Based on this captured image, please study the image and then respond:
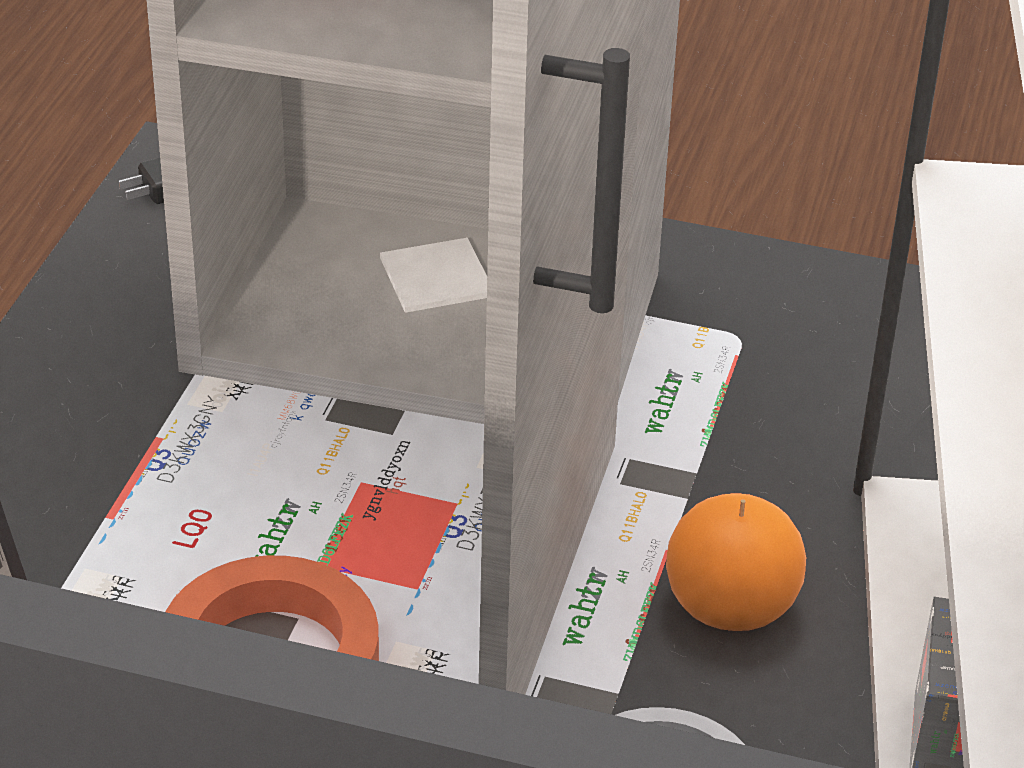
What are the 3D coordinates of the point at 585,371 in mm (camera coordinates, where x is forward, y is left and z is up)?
(1224, -38, 6)

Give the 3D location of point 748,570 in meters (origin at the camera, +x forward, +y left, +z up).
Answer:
(1.230, -0.122, -0.096)

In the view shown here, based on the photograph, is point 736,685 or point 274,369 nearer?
point 736,685

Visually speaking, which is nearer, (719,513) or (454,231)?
(719,513)

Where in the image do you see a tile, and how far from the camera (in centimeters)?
(435, 274), 147.3 centimeters

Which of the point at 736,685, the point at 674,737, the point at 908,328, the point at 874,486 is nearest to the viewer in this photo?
the point at 674,737

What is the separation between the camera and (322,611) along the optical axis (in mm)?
1262

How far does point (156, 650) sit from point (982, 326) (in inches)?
25.35

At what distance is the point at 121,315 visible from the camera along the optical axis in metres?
1.467

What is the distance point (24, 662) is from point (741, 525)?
0.726 m

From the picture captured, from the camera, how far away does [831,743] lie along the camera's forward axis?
1.216 m

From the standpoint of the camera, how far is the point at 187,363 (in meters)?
1.421

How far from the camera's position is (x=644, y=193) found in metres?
1.370

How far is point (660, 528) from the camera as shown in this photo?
1333mm

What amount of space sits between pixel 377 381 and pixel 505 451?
0.340 m

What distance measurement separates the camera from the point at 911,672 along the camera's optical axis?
1.239 meters

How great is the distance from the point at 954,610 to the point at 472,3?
1.611 feet

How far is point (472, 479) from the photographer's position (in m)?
1.360
